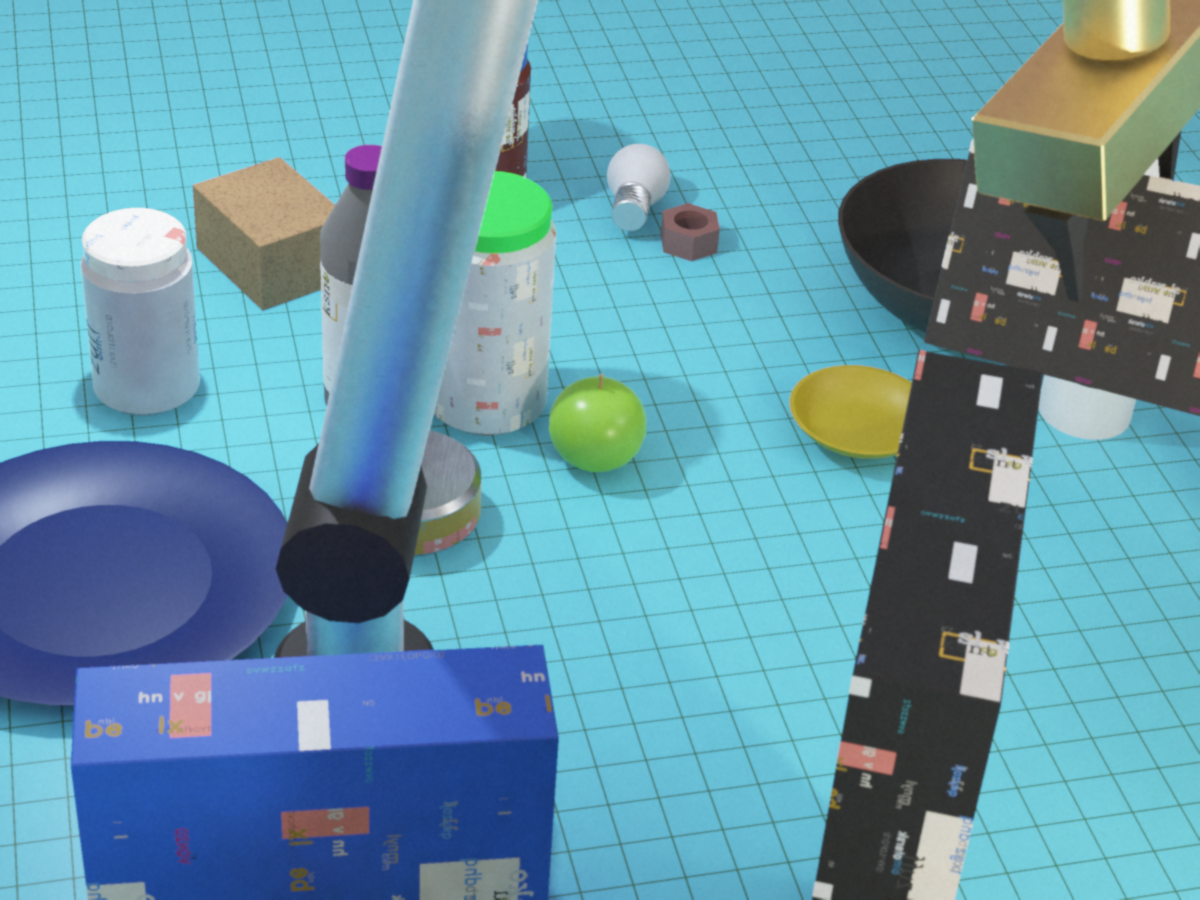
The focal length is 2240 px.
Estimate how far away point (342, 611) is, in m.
1.125
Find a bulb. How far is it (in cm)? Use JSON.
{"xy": [636, 184], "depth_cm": 158.1}
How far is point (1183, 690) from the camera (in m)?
1.264
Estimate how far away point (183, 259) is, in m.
1.353
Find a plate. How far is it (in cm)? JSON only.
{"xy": [129, 562], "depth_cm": 128.9}
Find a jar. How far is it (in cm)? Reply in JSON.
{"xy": [140, 311], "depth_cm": 134.5}
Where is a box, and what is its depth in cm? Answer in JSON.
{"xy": [263, 230], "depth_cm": 147.6}
